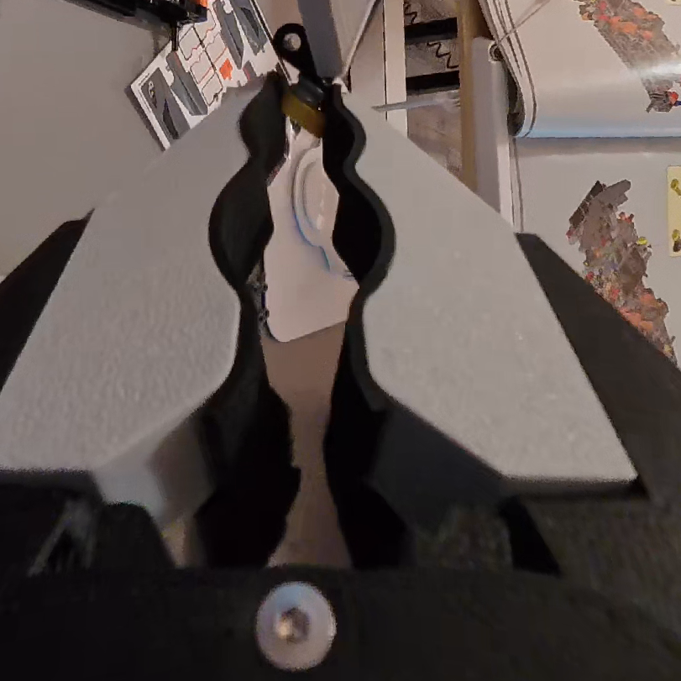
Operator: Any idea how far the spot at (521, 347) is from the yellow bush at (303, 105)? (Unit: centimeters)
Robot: 6.8 centimetres.
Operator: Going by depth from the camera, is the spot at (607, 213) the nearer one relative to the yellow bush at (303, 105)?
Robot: No.
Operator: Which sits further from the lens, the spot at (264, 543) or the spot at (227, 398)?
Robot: The spot at (264, 543).
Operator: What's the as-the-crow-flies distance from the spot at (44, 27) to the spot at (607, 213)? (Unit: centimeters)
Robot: 39.2 centimetres.
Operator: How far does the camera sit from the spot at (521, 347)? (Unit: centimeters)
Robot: 8.1 centimetres.
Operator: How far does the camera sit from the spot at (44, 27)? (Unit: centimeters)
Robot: 31.1 centimetres.
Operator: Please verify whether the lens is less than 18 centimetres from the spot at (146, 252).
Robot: Yes.
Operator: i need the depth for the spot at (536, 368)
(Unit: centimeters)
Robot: 7.9 centimetres.
